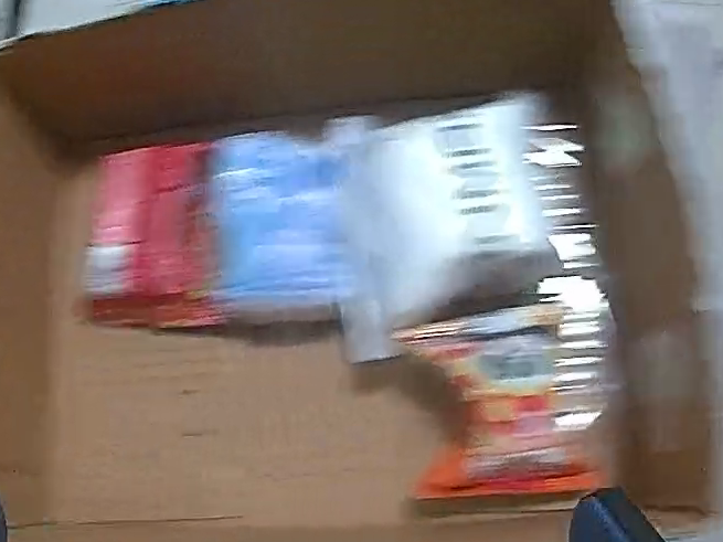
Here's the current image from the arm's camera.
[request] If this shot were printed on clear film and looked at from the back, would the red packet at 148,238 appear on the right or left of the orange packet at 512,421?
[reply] Right.
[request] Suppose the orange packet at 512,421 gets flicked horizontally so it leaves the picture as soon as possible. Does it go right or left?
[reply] Right.
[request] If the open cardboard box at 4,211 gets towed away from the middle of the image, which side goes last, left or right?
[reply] Right.
